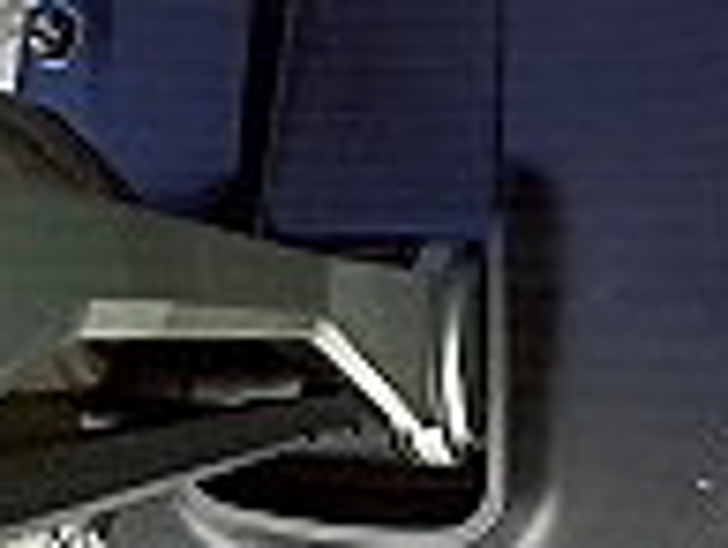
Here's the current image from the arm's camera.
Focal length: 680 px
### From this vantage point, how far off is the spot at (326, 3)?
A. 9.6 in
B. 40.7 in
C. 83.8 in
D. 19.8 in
D. 19.8 in

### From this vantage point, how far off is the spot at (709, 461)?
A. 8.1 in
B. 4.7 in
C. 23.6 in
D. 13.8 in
D. 13.8 in

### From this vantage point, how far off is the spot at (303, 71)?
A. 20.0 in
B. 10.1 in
A. 20.0 in

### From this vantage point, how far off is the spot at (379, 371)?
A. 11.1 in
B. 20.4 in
A. 11.1 in

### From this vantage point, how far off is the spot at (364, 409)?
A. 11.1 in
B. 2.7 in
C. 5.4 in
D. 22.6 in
A. 11.1 in

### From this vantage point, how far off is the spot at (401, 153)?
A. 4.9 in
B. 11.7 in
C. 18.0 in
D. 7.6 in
C. 18.0 in

